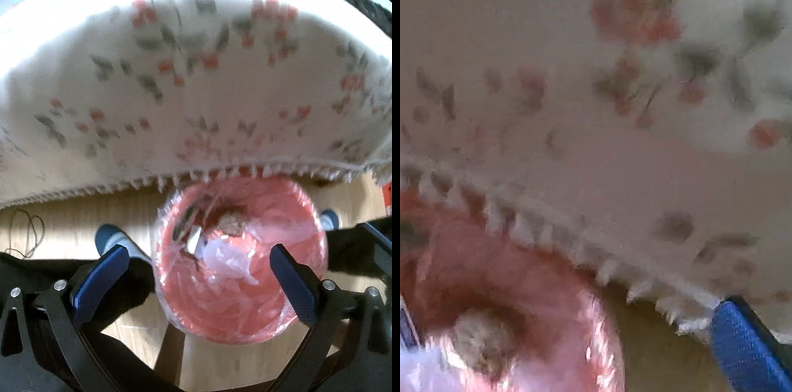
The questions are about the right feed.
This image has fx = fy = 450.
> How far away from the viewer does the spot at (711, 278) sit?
The depth is 22.4 cm.
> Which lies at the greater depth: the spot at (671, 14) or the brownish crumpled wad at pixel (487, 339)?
It's the brownish crumpled wad at pixel (487, 339).
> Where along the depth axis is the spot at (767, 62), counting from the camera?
It's 12.2 cm away.
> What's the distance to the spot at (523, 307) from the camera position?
41.1 cm or so.
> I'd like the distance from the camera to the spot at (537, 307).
Somewhere near 37.9 cm.
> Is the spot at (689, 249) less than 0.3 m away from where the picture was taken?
Yes
